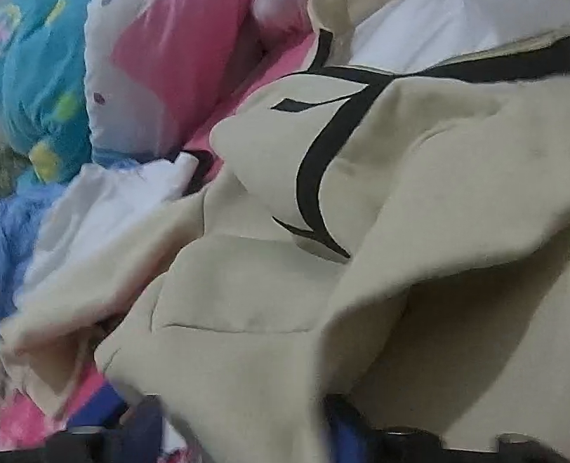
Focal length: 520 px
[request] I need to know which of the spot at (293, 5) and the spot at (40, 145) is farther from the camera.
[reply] The spot at (40, 145)
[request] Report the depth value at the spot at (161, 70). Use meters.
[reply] 0.695 m
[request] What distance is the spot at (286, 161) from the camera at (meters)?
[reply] 0.238 m
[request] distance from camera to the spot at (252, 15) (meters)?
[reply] 0.687 m
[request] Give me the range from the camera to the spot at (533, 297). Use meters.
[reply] 0.123 m
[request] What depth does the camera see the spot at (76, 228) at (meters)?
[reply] 0.613 m
